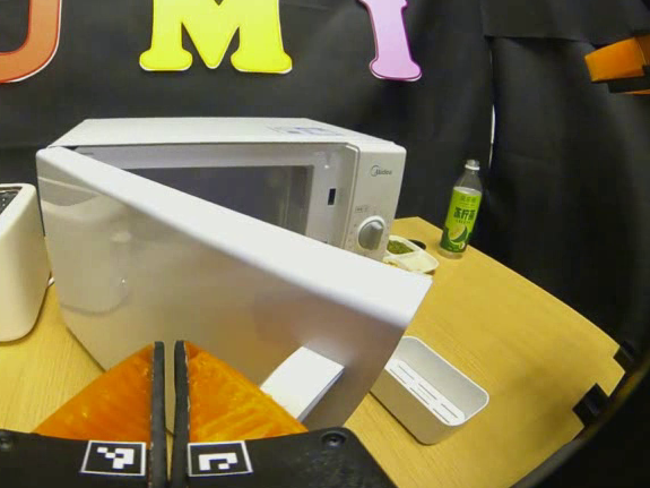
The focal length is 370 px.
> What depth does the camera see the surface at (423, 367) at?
Around 41.2 cm.
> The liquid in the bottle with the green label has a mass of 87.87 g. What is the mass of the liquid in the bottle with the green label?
The liquid in the bottle with the green label has a mass of 87.87 g.
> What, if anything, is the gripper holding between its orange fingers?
The gripper does not appear to be holding anything between its fingers.
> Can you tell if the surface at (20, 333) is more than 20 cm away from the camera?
yes
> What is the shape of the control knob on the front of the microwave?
The control knob on the microwave is round.
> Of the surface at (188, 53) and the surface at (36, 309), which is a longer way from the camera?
Probably the surface at (188, 53).
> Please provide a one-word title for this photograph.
Microwave
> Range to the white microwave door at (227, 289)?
Around 15.1 cm.
